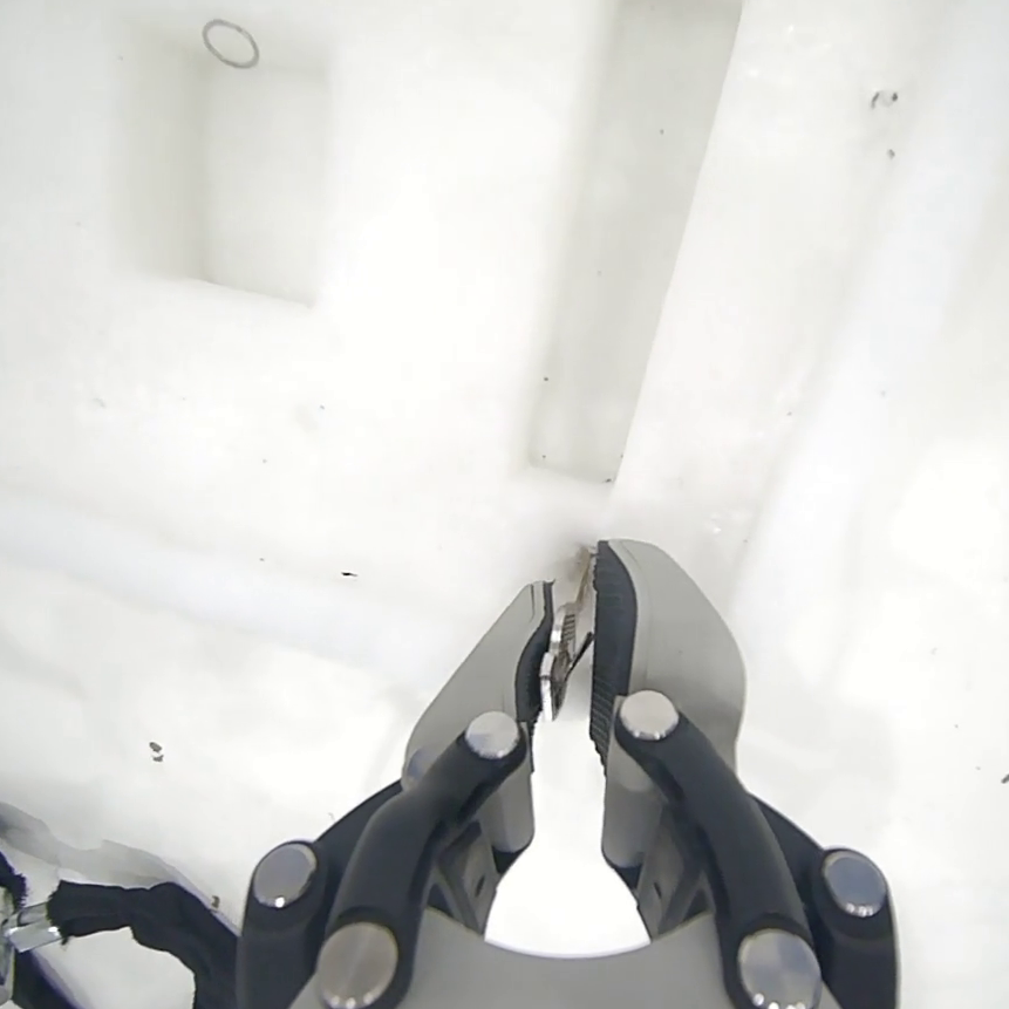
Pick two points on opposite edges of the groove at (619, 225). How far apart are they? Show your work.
Actual size ~ 2.3 cm
Opposite edges: (574, 215), (681, 239)
Size in the image = sqrt((681 - 574)**2 + (239 - 215)**2) = 110 px
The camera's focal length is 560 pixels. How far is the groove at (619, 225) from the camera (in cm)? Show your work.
Depth = focal length * actual size / size in the image = 560 * 2.3 / 110 = 11.7 cm
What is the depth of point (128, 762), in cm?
21.8
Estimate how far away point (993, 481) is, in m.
0.14
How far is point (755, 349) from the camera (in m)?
0.12
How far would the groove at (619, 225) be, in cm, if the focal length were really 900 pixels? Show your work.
Depth = focal length * actual size / size in the image = 900 * 2.3 / 110 = 18.8 cm
